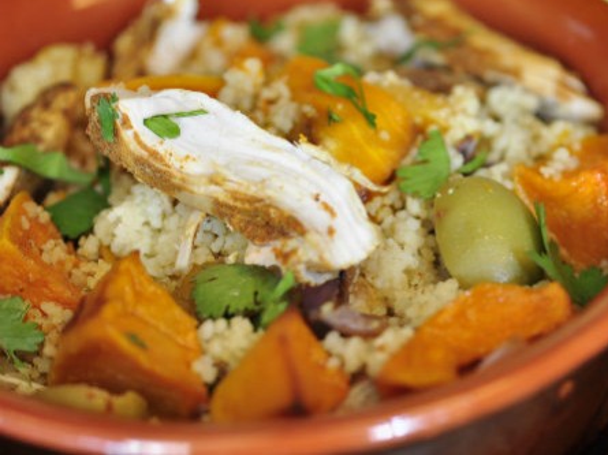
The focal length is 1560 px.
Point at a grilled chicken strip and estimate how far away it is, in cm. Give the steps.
Location: (239, 178)
Opposite edges: (86, 96), (370, 249)
Apparent size = sqrt((370 - 86)^2 + (249 - 96)^2) = 323 px
Real size: about 6.7 cm
Depth = focal length * real size / apparent size = 1560 * 6.7 / 323 = 32.4 cm
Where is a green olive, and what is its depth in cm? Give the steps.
Location: (96, 399)
Opposite edges: (37, 392), (146, 407)
Apparent size = sqrt((146 - 37)^2 + (407 - 392)^2) = 110 px
Real size: about 2.1 cm
Depth = focal length * real size / apparent size = 1560 * 2.1 / 110 = 29.8 cm
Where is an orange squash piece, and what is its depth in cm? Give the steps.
Location: (474, 332)
Opposite edges: (377, 377), (563, 290)
Apparent size = sqrt((563 - 377)^2 + (377 - 290)^2) = 205 px
Real size: about 4.0 cm
Depth = focal length * real size / apparent size = 1560 * 4.0 / 205 = 30.4 cm
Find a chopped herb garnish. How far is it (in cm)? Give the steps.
Location: (241, 291)
Opposite edges: (193, 290), (286, 293)
Apparent size = sqrt((286 - 193)^2 + (293 - 290)^2) = 93 px
Real size: about 1.9 cm
Depth = focal length * real size / apparent size = 1560 * 1.9 / 93 = 31.9 cm
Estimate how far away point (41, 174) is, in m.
0.359
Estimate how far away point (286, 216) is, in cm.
31.6
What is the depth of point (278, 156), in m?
0.323
